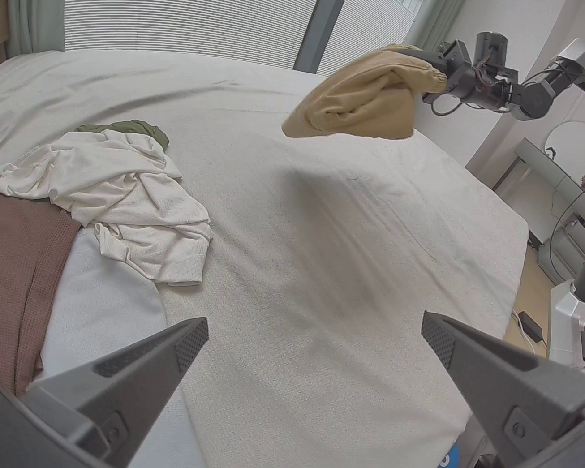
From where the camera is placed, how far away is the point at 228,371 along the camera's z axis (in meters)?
0.204

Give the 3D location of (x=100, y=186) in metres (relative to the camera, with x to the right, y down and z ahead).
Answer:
(-0.225, -0.047, 0.222)

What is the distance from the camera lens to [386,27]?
3.803ft

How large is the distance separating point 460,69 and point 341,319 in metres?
0.377

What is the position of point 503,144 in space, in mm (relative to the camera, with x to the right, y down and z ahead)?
(2012, -791, 1572)

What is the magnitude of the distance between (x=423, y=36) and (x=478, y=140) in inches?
37.29

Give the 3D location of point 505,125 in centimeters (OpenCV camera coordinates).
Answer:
(182.7, -87.8, 136.4)

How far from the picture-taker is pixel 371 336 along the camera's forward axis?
0.892ft

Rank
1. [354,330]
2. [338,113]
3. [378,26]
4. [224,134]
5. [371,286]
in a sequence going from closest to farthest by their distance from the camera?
[338,113] → [354,330] → [371,286] → [224,134] → [378,26]

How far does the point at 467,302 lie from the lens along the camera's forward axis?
0.353 meters

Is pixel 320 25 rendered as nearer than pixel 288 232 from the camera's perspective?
No

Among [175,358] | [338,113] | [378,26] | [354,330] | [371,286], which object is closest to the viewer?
[175,358]

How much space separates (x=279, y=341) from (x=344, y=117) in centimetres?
25.1

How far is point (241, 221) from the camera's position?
0.327 m

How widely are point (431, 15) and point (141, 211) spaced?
83.13 inches

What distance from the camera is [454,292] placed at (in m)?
0.359

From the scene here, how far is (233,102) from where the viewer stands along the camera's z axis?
555 millimetres

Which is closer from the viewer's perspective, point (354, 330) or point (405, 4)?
point (354, 330)

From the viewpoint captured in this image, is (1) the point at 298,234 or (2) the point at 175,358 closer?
(2) the point at 175,358

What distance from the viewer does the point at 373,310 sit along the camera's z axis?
29.7 cm

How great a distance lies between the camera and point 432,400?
8.93 inches

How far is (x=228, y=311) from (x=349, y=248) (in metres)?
0.206

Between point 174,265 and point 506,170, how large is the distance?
2.647 meters
